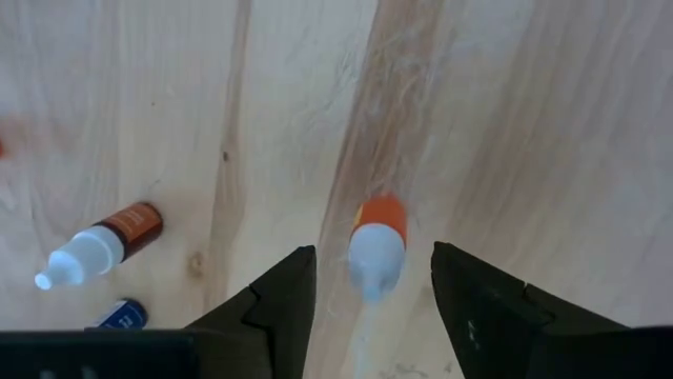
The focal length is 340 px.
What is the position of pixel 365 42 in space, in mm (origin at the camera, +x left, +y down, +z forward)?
(-8, -48, 109)

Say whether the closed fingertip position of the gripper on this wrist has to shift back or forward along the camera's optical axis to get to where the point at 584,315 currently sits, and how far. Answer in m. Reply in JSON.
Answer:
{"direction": "back", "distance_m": 0.049}

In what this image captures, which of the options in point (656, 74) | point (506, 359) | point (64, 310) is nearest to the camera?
point (506, 359)

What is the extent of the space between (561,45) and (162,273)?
0.179 m

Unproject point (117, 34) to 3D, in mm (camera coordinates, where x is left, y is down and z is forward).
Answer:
(82, -58, 124)

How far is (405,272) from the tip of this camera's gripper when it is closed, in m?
0.031

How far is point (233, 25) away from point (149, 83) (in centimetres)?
4.1

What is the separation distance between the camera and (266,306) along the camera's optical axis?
65mm

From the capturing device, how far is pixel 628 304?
120 millimetres

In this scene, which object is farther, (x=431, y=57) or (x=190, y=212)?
(x=190, y=212)

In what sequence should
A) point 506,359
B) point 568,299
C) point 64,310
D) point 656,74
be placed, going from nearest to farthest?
point 506,359, point 656,74, point 568,299, point 64,310

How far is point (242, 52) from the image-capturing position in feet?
0.385

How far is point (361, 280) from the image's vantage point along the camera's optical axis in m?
0.097

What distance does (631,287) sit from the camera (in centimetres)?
11.8

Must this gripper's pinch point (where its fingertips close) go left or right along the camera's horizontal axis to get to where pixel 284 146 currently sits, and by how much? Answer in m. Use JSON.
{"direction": "left", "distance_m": 0.030}

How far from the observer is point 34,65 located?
136 mm

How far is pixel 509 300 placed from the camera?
2.62 inches

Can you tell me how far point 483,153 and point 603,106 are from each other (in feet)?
0.118

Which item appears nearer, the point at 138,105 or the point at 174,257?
the point at 138,105

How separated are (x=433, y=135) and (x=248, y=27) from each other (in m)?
0.072

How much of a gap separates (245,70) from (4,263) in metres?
0.177

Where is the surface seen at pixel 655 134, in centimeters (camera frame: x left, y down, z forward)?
(-9.5, -1.8, 10.1)

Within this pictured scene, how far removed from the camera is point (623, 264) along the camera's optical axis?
116mm

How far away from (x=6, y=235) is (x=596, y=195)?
26.2cm

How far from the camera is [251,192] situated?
5.32 inches

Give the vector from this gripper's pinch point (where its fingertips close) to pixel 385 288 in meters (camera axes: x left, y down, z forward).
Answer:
(-0.003, 0.008, -0.012)

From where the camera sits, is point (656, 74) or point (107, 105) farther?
point (107, 105)
